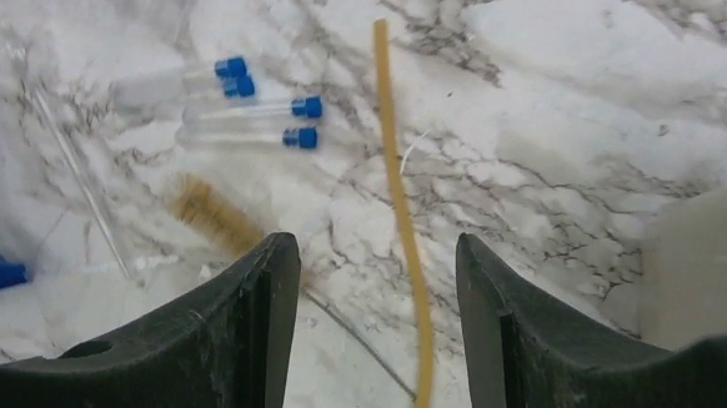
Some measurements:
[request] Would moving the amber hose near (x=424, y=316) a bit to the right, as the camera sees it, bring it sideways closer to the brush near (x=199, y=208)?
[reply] no
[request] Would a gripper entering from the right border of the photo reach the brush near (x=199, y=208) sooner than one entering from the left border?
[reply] no
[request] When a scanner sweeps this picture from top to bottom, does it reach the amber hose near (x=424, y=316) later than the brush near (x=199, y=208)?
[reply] yes
